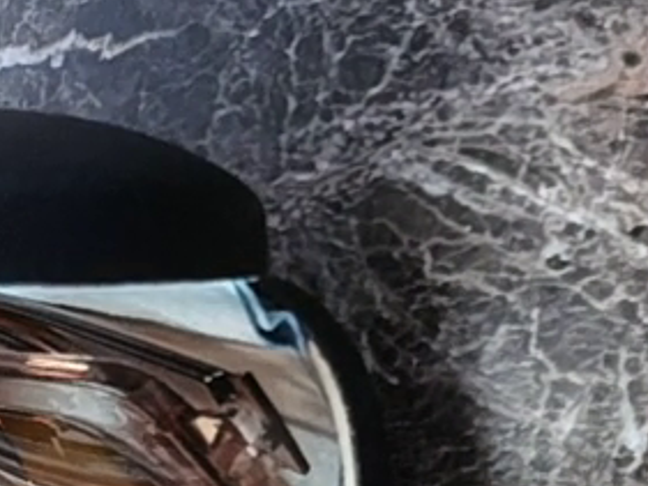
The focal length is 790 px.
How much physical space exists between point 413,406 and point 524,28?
0.052 metres

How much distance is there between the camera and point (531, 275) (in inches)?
3.80

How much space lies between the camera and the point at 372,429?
0.097 m

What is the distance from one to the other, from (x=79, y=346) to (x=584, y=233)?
0.068 meters

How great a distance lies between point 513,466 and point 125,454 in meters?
0.054

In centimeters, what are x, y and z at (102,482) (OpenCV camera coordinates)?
(-3.4, 3.7, 11.4)

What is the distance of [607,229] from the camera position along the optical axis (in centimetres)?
9.1

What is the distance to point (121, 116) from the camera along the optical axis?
14.4 cm

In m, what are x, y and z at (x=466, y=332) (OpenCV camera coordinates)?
(0.019, 0.012, 0.101)

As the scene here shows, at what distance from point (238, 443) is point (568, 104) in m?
0.060

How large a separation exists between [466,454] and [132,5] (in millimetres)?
102

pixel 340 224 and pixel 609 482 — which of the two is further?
pixel 340 224

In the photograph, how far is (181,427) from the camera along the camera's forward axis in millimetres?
102

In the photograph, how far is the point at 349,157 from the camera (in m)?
0.113

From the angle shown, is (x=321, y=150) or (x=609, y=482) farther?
(x=321, y=150)

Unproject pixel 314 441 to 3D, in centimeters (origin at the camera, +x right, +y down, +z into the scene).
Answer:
(-0.1, 2.4, 9.5)

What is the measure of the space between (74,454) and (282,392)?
0.132ft

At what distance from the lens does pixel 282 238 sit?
0.393 feet

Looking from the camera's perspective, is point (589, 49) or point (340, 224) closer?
point (589, 49)

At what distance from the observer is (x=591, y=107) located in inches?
3.64

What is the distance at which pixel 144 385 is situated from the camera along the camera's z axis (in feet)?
0.336
